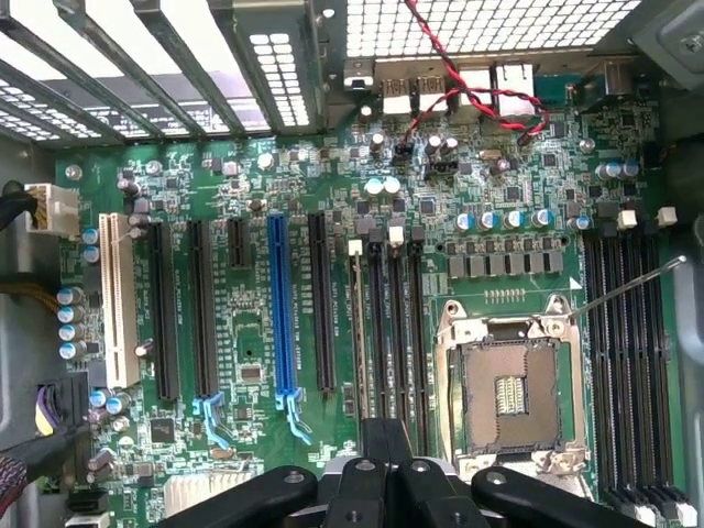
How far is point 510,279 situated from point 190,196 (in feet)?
0.572

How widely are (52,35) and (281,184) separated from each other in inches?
4.51

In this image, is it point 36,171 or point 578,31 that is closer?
point 578,31

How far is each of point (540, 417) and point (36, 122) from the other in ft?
0.925

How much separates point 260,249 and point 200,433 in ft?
0.333

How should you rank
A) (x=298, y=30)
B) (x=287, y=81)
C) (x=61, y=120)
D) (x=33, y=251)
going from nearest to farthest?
(x=298, y=30), (x=287, y=81), (x=61, y=120), (x=33, y=251)

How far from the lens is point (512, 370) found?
0.226 metres

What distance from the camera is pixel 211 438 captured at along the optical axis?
0.210m

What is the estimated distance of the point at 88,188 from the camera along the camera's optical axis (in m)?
0.225

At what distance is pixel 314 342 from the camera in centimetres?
22.6

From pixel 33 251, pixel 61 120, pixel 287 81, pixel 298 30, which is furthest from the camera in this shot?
pixel 33 251

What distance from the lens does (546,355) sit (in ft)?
0.744

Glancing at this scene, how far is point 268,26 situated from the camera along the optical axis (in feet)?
0.423

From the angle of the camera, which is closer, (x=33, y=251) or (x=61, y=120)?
(x=61, y=120)

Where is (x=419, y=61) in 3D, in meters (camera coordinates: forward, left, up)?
(0.195, -0.031, 0.094)

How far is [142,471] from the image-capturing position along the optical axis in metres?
0.222

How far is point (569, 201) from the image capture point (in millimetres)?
230

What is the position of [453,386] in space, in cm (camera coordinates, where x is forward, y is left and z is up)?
(22.6, -5.4, -6.2)

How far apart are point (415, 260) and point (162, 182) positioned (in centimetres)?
13.9

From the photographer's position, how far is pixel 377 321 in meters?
0.225

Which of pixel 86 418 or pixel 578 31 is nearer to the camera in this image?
pixel 578 31

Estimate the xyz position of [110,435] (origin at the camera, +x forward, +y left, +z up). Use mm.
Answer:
(223, 125, -87)

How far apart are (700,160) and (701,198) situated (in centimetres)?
1.9
